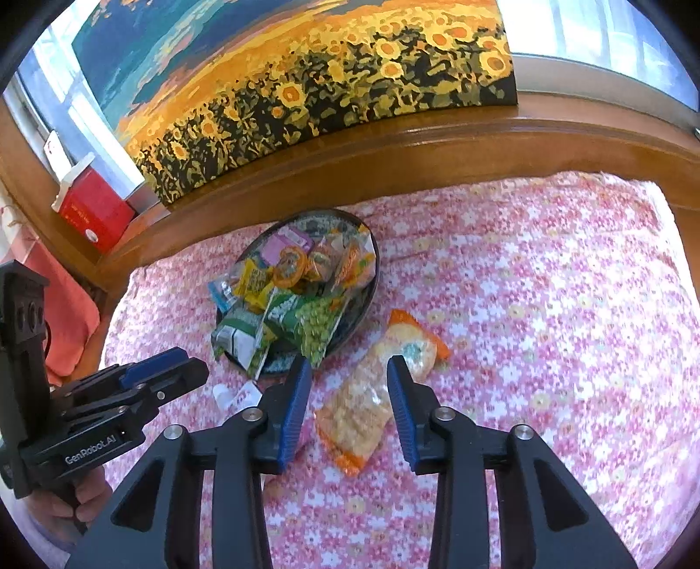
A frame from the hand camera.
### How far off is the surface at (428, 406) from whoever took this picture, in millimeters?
It's about 83 mm away.

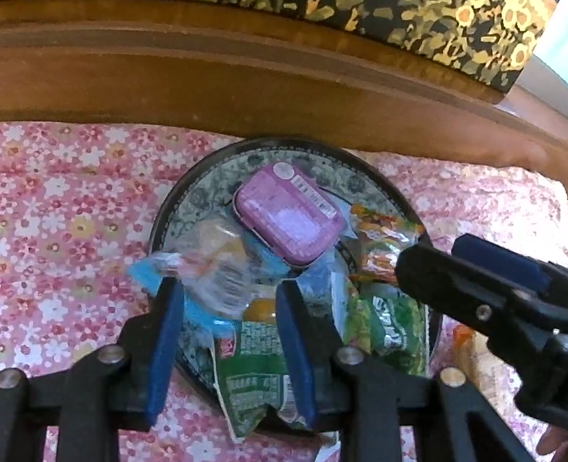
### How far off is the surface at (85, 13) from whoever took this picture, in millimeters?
It's about 132 mm away.

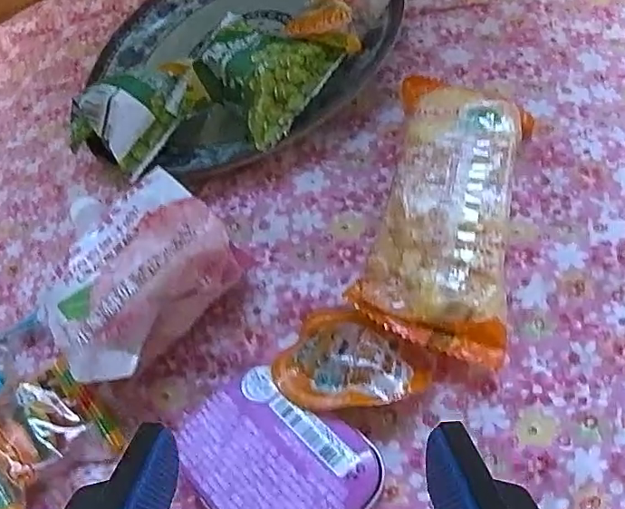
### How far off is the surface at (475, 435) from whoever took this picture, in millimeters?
It's about 152 mm away.

